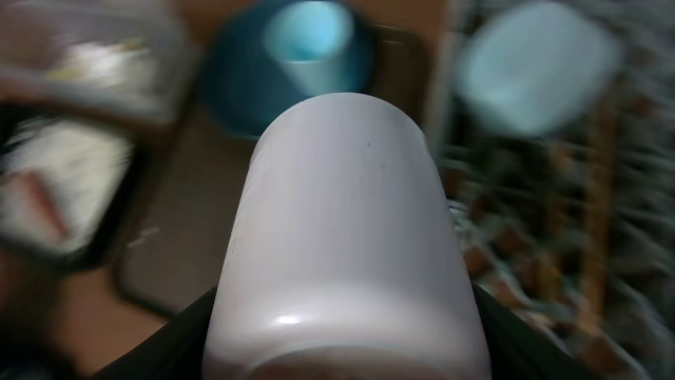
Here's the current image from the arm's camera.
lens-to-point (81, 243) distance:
42.9 cm
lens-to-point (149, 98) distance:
40.5 cm
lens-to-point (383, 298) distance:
6.2 cm
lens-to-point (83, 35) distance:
54.1 cm
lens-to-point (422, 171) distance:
9.4 cm
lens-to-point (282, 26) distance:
36.0 cm
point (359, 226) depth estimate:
7.2 cm
